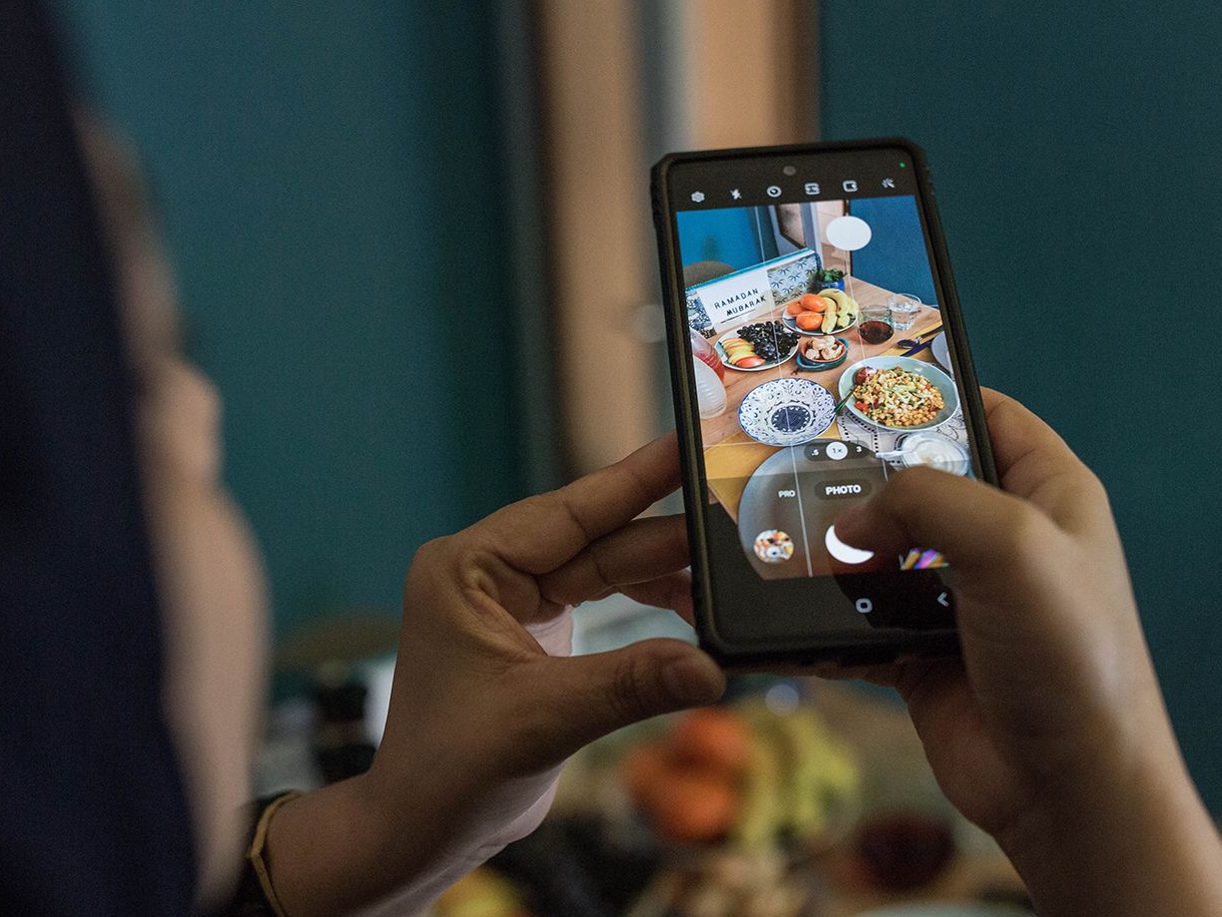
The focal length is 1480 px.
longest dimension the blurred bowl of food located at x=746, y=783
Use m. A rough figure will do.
About 0.2 metres.

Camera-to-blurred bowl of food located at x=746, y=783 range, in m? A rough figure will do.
About 1.3 metres.

